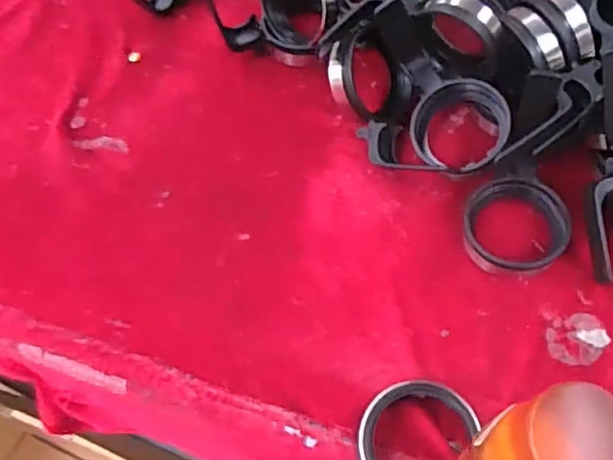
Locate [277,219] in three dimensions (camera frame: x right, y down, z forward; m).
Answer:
(-0.019, -0.007, 0.451)

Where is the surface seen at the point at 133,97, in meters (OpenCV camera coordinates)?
(-0.137, -0.107, 0.522)

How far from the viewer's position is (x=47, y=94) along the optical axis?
1.694 ft

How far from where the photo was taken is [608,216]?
0.410 metres

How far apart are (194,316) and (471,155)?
236 mm

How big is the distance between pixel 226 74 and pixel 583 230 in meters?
0.310

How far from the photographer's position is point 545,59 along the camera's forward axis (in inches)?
16.64

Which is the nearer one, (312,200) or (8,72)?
(312,200)

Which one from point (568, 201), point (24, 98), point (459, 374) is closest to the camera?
point (459, 374)

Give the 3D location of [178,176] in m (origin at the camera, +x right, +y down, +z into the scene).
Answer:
(-0.093, -0.040, 0.476)

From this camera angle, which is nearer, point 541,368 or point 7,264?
point 541,368

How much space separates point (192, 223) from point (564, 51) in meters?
0.289

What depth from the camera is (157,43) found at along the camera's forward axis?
1.796ft

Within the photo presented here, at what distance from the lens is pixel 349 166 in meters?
0.470

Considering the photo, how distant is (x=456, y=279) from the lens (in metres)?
0.413

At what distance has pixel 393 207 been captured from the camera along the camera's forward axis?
1.465 feet

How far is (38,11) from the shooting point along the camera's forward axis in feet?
1.848

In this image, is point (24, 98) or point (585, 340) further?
point (24, 98)

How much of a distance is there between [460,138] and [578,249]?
12.8 cm

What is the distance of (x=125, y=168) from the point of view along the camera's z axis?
1.565 ft

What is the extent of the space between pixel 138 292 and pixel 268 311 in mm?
87

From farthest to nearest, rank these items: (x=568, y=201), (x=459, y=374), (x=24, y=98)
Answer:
(x=24, y=98), (x=568, y=201), (x=459, y=374)

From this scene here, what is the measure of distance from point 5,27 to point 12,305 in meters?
0.258
